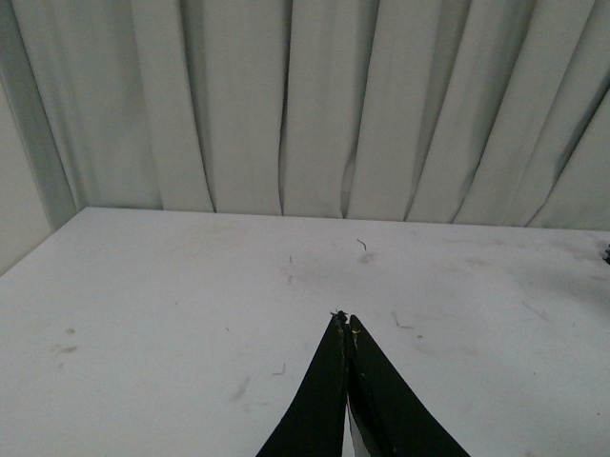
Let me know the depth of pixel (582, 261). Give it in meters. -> about 0.615m
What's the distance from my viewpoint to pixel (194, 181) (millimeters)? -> about 660mm
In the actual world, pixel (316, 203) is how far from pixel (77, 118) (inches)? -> about 16.2in
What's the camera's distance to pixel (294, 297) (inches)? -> about 20.3in
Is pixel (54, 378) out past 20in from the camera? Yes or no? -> no
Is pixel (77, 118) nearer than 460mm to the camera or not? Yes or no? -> no
